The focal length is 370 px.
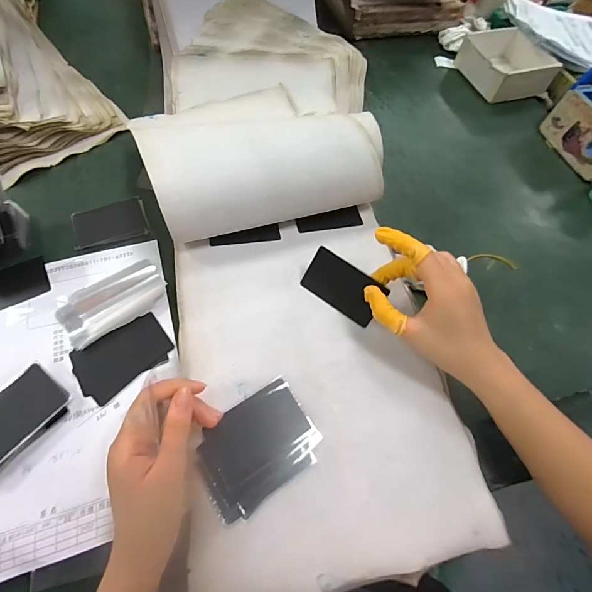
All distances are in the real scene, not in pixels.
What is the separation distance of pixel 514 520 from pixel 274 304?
104.6cm

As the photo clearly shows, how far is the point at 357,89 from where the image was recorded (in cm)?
61.2

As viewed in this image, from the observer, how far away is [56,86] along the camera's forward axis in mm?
524

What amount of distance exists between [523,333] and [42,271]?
583 millimetres

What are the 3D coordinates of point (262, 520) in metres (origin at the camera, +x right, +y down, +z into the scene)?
(-0.030, 0.174, 0.315)

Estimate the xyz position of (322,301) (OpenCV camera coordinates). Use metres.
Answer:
(0.026, 0.001, 0.404)

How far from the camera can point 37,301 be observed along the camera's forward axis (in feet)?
1.303

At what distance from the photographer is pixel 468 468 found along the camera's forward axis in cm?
35.0

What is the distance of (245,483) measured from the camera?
0.321m

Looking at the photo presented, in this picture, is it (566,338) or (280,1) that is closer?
(566,338)

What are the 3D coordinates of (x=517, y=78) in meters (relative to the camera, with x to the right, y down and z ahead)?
(0.383, -0.386, 0.628)

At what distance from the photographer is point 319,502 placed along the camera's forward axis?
32.4 centimetres

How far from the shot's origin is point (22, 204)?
1.470ft

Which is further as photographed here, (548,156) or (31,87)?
(548,156)

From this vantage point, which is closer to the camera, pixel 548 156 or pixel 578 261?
pixel 578 261

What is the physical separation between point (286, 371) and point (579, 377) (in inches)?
13.46

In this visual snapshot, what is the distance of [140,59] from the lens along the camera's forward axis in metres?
0.604

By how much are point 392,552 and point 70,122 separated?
2.086 feet

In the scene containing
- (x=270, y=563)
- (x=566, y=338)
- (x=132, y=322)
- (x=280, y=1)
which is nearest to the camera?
(x=270, y=563)

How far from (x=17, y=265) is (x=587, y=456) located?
611 mm

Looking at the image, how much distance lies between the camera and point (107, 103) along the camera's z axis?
53.8 centimetres

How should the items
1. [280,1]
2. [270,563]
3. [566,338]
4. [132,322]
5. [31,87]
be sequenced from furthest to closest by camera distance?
1. [280,1]
2. [31,87]
3. [566,338]
4. [132,322]
5. [270,563]
